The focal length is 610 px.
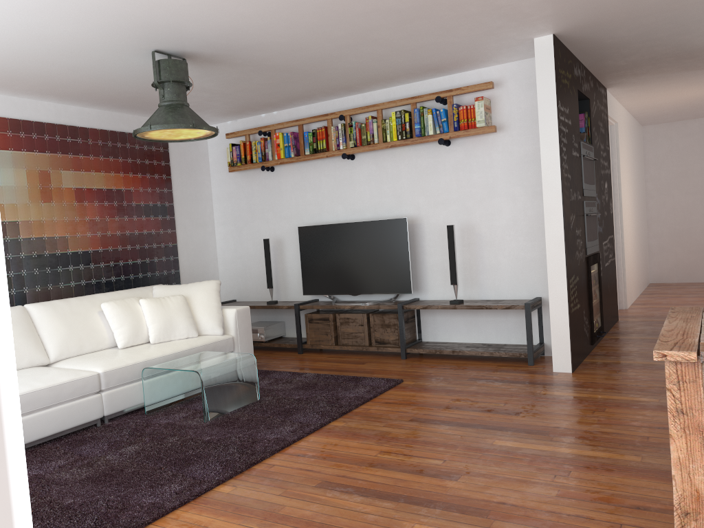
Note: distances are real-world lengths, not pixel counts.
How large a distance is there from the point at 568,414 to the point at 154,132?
127 inches

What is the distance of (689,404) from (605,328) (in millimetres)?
4222

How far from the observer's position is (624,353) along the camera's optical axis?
5.07m

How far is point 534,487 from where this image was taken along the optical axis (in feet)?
8.79

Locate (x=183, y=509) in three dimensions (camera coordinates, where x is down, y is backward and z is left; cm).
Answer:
(109, -272, 75)

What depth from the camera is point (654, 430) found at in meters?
3.26

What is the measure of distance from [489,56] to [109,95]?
3.24m

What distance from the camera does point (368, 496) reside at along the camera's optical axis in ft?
8.89

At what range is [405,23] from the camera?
13.1 ft

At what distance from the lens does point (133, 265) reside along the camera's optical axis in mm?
6021

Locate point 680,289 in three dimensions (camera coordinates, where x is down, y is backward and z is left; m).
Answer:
(0.36, -8.83, -4.76)

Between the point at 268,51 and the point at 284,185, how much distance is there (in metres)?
2.22

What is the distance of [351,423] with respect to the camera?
3756mm

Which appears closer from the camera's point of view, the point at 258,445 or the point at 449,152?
the point at 258,445

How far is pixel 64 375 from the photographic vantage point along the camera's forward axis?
390cm

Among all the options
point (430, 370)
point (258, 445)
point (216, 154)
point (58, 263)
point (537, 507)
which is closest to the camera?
point (537, 507)

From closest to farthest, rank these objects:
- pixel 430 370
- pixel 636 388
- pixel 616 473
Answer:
1. pixel 616 473
2. pixel 636 388
3. pixel 430 370

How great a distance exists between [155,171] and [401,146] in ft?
8.50

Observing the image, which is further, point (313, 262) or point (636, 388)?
point (313, 262)

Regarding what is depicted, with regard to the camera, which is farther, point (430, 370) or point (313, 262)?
point (313, 262)

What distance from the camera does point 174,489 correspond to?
9.51 feet

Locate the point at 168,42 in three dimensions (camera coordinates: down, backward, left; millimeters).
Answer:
(-1455, -4014, 1211)

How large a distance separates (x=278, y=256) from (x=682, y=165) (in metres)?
6.71
